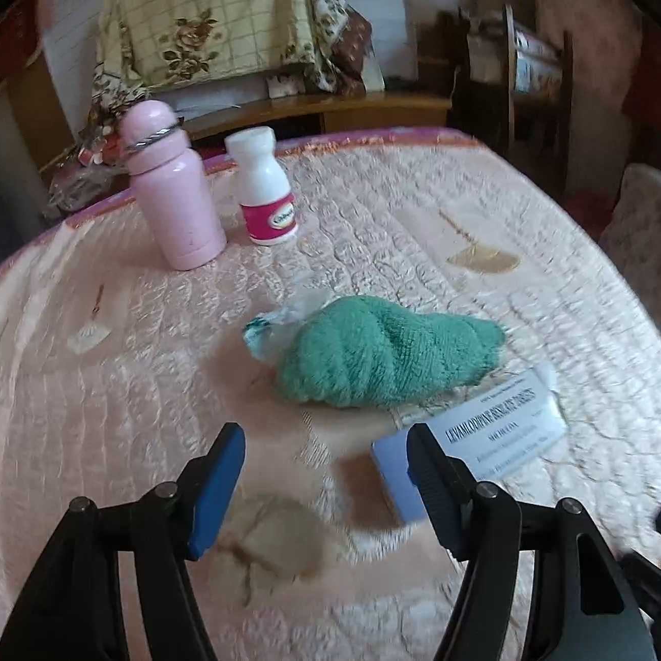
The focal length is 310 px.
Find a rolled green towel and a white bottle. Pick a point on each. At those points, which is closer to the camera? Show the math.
Rolled green towel: at (385, 351), depth ≈ 14.8 cm
White bottle: at (268, 188), depth ≈ 23.8 cm
Depths: 14.8 < 23.8
Closer to the camera: rolled green towel
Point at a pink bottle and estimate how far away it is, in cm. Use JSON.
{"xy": [171, 193], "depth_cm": 21.3}
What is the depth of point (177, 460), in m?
0.169
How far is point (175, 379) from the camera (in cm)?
20.5
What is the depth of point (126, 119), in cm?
15.8
